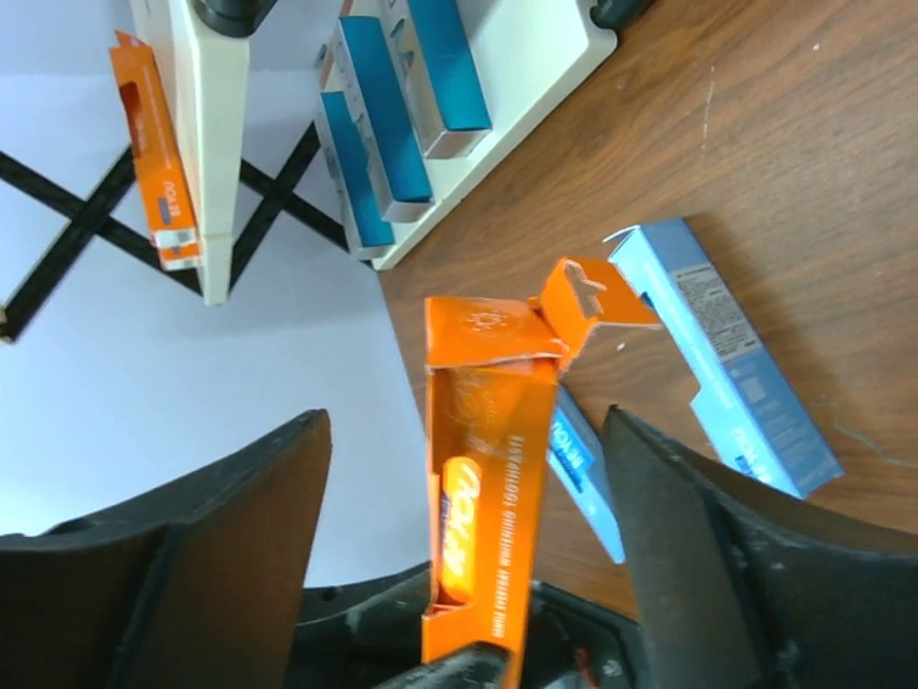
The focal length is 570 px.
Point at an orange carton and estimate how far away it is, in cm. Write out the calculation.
Position in the image: (158, 164)
Endpoints: (124, 33), (177, 244)
Size in pixels = √((177 - 124)² + (244 - 33)²) = 218 px
Actual size ≈ 18.2 cm
Depth = focal length × actual size / size in pixels = 570 × 18.2 / 218 = 47.6 cm
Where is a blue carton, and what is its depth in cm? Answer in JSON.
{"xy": [760, 429], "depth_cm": 27.2}
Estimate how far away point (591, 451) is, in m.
0.431
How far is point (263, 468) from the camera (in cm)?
10.2
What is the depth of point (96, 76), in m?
0.717
